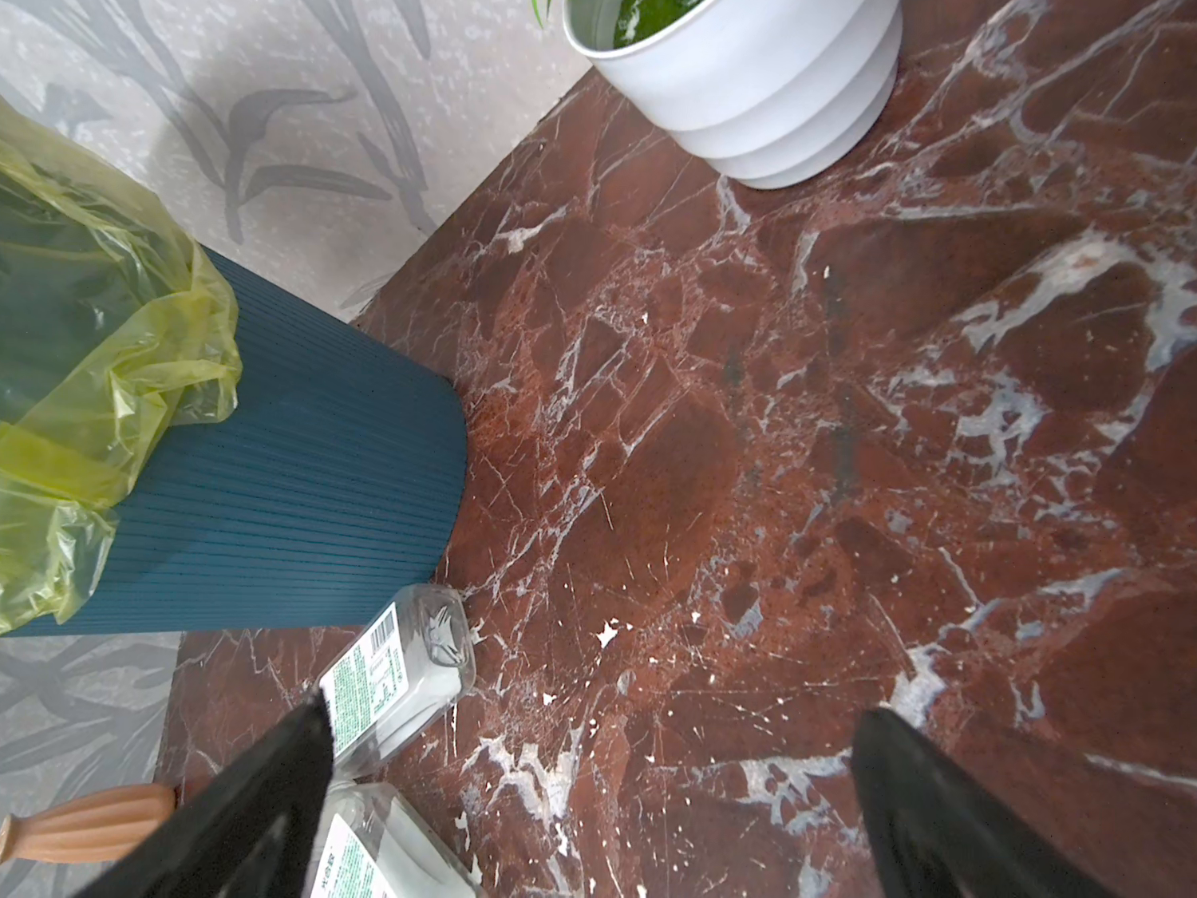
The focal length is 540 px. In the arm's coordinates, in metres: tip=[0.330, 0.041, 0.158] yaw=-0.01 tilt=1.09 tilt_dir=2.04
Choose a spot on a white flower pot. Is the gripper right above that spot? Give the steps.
White flower pot: pixel (766, 81)
Where the gripper would land: (849, 710)
Offset right in the picture ≈ 0.037 m (as if seen from straight overhead; perspective puts the point's pixel left of the landing spot)
Offset up in the picture ≈ 0.204 m
Picture right, in the arm's axes = (cos(yaw), sin(yaw)) = (cos(-0.01), sin(-0.01)) = (1.000, -0.010)
Picture up, in the arm's axes = (-sin(yaw), cos(yaw)) = (0.010, 1.000)
Move = offset right · picture right + offset up · picture up = 0.037 · (1.000, -0.010) + 0.204 · (0.010, 1.000) = (0.039, 0.204) m
Goal = tip + move = (0.330, 0.041) + (0.039, 0.204) = (0.369, 0.245) m
Length of the move = √(0.039² + 0.204²) = 0.208 m
Lined up (within 0.02 m)? 0.208 ≥ 0.02, so no
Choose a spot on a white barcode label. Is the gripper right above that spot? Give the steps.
White barcode label: pixel (367, 676)
Where the gripper would land: (849, 710)
Offset right in the picture ≈ -0.268 m
Offset up in the picture ≈ 0.017 m
Picture right, in the arm's axes = (cos(yaw), sin(yaw)) = (cos(-0.01), sin(-0.01)) = (1.000, -0.010)
Picture up, in the arm's axes = (-sin(yaw), cos(yaw)) = (0.010, 1.000)
Move = offset right · picture right + offset up · picture up = -0.268 · (1.000, -0.010) + 0.017 · (0.010, 1.000) = (-0.268, 0.020) m
Goal = tip + move = (0.330, 0.041) + (-0.268, 0.020) = (0.062, 0.061) m
Length of the move = √((-0.268)² + 0.020²) = 0.269 m
Lined up (within 0.02 m)? 0.269 ≥ 0.02, so no
